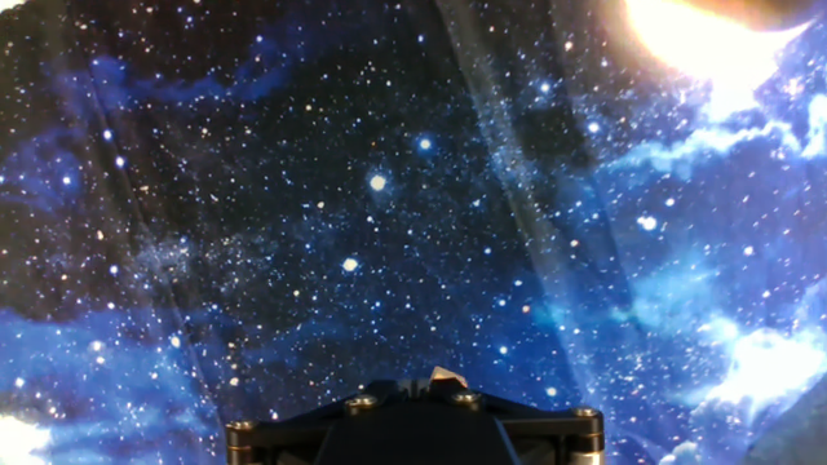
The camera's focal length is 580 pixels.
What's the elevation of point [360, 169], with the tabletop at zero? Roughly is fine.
0 mm

